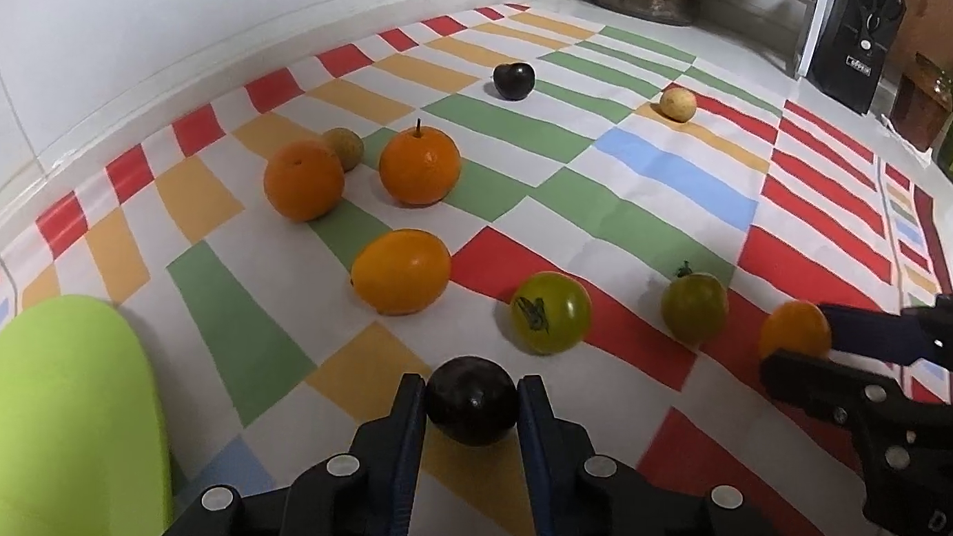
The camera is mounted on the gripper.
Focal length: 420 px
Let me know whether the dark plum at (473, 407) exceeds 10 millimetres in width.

yep

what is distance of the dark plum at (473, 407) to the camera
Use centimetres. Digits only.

11.2

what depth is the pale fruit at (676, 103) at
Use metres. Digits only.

0.268

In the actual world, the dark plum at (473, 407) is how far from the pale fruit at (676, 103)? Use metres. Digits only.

0.273

